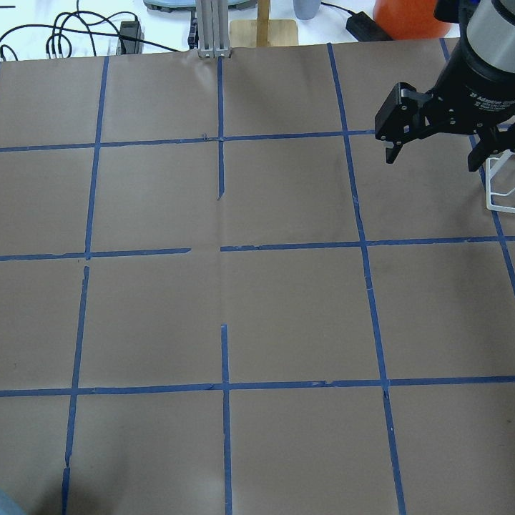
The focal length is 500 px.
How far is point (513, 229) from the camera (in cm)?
86.9
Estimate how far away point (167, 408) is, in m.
0.774
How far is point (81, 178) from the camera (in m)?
0.960
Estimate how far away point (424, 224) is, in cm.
87.9
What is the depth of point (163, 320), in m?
0.834
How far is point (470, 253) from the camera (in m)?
0.857
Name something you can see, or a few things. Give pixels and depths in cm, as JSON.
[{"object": "wooden stand base", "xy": [265, 31], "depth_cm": 114.4}, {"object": "black power adapter", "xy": [364, 28], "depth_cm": 115.4}, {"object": "black cable bundle", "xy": [126, 30], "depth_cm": 121.5}, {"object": "aluminium frame post", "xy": [212, 16], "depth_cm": 97.1}]
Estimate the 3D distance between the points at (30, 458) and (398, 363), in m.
0.586
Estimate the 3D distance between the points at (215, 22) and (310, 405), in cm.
73.7
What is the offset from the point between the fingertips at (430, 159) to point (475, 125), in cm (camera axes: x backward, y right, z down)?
8.9, 0.4, -1.6
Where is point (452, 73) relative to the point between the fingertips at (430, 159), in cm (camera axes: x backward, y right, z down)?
13.3, -3.9, -4.9
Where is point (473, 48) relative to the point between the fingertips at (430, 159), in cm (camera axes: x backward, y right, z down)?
16.5, -3.7, -5.8
